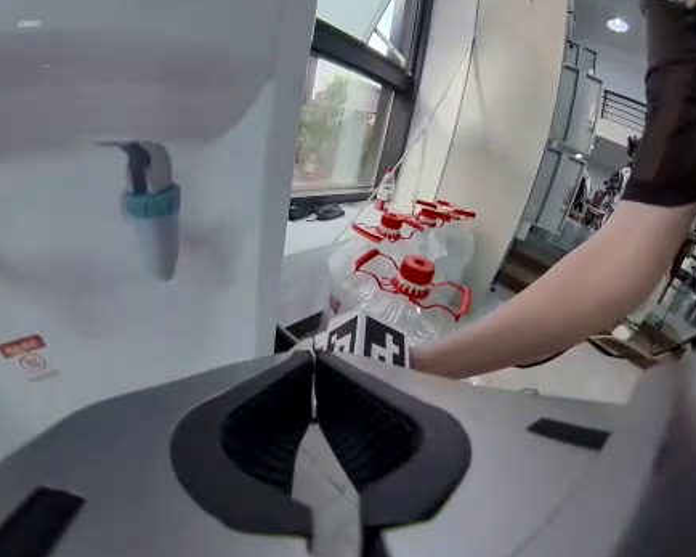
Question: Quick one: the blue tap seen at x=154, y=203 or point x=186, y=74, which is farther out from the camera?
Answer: The blue tap seen at x=154, y=203

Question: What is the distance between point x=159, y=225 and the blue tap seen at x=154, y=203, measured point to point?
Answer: Approx. 1.5 cm

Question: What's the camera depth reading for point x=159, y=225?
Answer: Approx. 10.0 cm

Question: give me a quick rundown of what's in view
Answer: A black-tipped gripper is in the foreground, next to a white appliance with a blue and grey tap on the left. Behind it are clear plastic bottles with red caps and handles by a window. Someone's bare forearm reaches in from the right, and there's a cluttered room in the background.

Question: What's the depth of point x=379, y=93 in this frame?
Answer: Approx. 102.7 cm

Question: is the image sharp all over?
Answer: No, it's a bit soft overall, and the appliance on the left looks blurry.

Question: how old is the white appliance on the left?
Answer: Can't tell from the photo.

